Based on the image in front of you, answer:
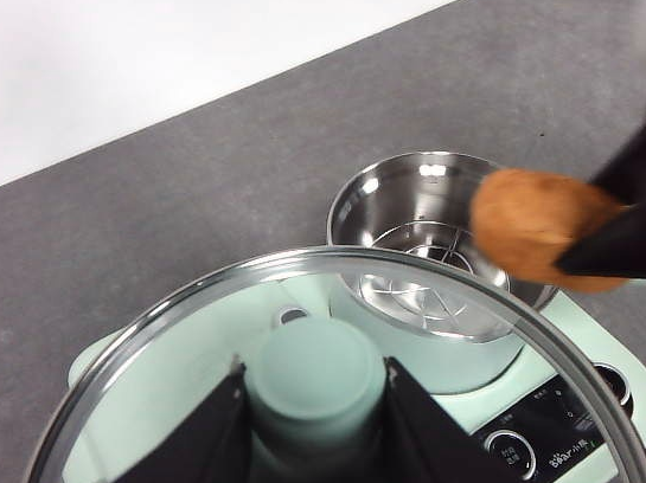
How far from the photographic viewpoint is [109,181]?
1.958 ft

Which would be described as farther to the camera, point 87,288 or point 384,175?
point 87,288

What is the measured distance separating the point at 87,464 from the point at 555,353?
0.896ft

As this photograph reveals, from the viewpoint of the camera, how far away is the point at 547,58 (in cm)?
72.2

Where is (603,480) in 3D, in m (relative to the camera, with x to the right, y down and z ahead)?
(0.177, 0.151, 0.340)

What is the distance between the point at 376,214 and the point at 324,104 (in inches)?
12.23

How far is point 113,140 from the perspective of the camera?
641 mm

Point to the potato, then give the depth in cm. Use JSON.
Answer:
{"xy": [538, 227], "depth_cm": 23.0}

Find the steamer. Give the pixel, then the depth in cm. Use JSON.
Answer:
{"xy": [414, 257], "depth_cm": 18.2}

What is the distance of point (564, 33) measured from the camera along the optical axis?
0.76 meters

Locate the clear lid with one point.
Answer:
[165, 356]

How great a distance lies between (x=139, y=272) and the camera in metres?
0.52

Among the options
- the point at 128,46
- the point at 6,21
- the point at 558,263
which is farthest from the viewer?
the point at 128,46

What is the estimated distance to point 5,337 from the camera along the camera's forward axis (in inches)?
18.77

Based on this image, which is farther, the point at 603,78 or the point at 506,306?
the point at 603,78

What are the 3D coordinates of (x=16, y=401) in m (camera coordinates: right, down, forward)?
(-0.252, 0.132, 0.439)

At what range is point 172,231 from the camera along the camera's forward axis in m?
0.55

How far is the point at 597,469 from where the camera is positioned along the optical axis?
1.125ft

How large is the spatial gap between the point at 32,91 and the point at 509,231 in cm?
51.3

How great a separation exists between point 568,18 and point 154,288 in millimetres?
683
